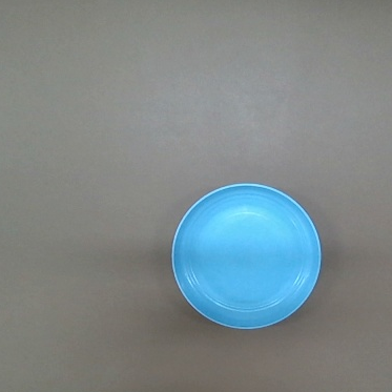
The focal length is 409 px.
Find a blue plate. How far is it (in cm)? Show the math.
Position in the image: (247, 257)
Endpoints: (171, 257), (320, 257)
Size in the image = 320 − 171 = 149 px
Physical size ≈ 19.9 cm
Distance from the camera = focal length × physical size ÷ size in the image = 409 × 19.9 ÷ 149 = 54.6 cm
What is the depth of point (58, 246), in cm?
56.0
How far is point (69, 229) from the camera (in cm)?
55.6
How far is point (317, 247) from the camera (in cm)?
53.8
